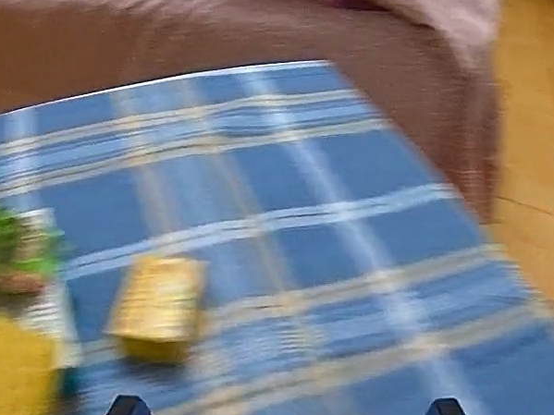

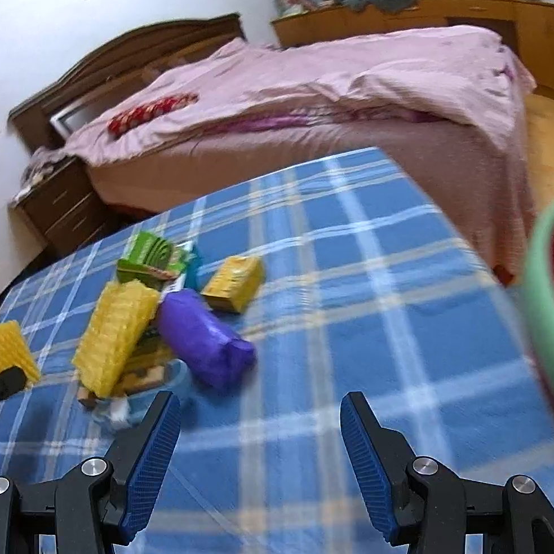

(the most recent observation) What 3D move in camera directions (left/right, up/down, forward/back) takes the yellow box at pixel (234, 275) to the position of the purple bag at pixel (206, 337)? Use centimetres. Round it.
Left by 1cm, down by 4cm and back by 5cm
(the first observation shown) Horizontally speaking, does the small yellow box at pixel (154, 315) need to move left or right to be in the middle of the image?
Right
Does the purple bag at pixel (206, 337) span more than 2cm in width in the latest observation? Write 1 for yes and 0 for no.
1
